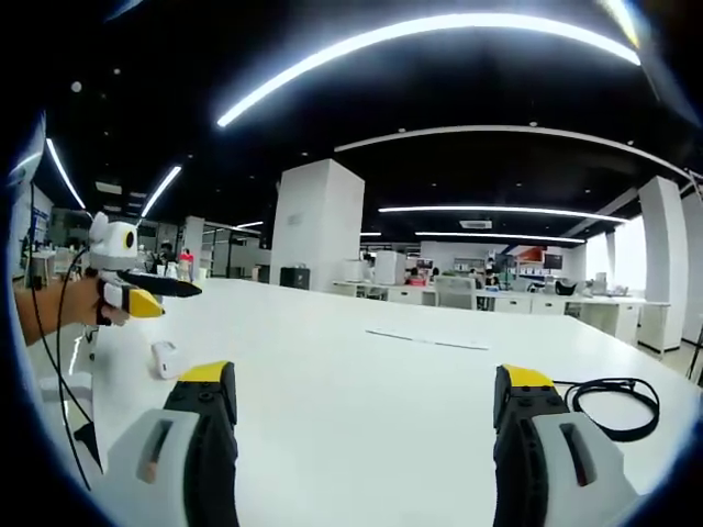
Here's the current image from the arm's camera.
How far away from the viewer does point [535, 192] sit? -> About 11.3 feet.
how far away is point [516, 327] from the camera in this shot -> About 1.9 feet.
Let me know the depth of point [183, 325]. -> About 1.3 feet.
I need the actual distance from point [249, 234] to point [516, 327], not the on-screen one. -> About 18.5 feet.
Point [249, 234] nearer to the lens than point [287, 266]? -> No.
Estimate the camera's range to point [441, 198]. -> About 15.2 feet.
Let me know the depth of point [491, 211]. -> About 14.8 feet.
